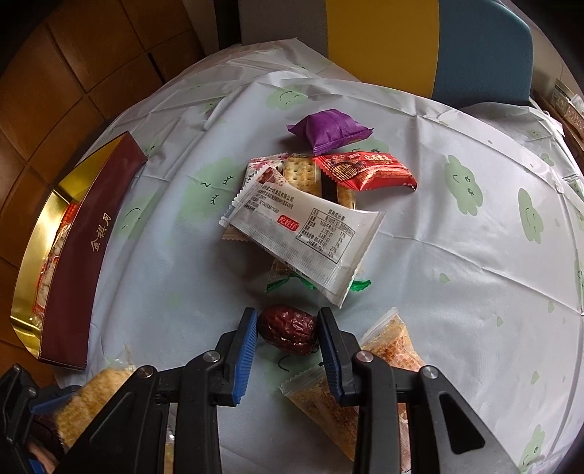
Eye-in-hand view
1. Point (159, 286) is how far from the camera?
Around 14.5 cm.
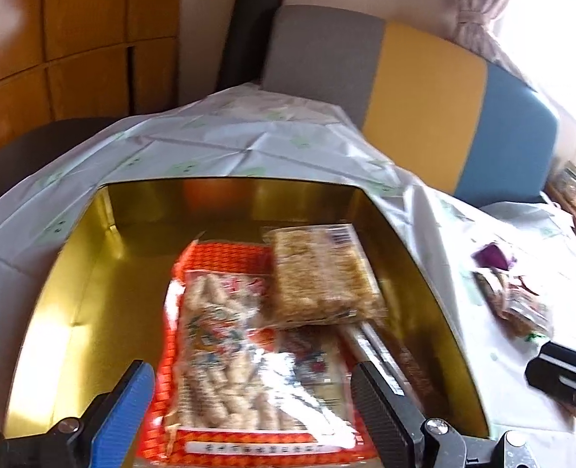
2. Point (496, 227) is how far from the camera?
Around 45.6 cm.
